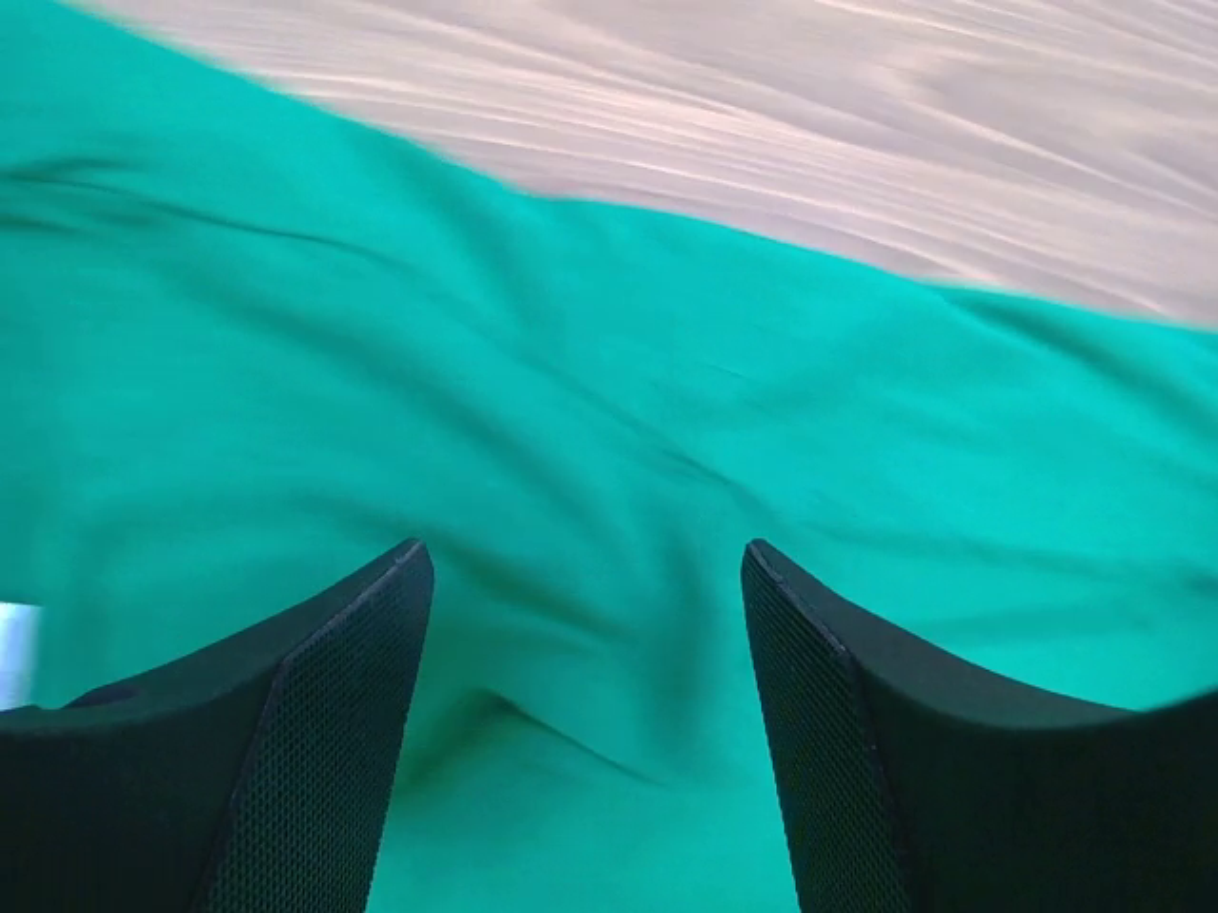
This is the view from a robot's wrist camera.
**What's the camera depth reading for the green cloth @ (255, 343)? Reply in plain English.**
Its depth is about 19.1 cm.

